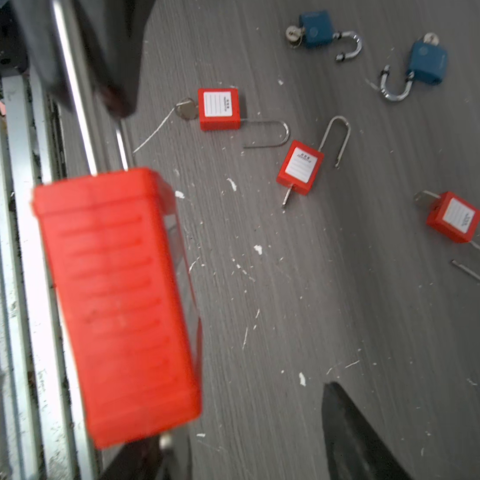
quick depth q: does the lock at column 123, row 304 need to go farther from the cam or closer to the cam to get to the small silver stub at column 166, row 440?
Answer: farther
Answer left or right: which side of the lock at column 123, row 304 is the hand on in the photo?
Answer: right
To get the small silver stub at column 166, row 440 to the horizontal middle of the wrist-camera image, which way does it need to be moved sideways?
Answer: right
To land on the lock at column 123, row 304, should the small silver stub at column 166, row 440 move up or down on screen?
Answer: up
